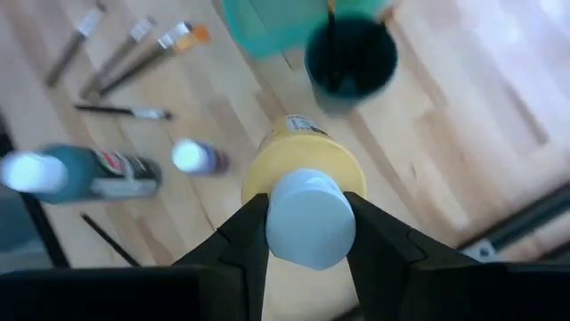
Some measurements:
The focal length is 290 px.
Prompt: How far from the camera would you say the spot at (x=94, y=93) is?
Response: About 0.378 meters.

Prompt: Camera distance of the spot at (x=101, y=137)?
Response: 0.372 meters or so.

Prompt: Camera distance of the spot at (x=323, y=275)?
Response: It's 0.340 meters away.

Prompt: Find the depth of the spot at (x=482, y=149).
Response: Estimated at 0.341 meters.

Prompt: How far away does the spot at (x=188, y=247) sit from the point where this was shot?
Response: 0.353 meters from the camera.

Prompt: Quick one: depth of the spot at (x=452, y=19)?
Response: I'd estimate 0.358 meters.

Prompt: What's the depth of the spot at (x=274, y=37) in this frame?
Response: About 0.325 meters from the camera.

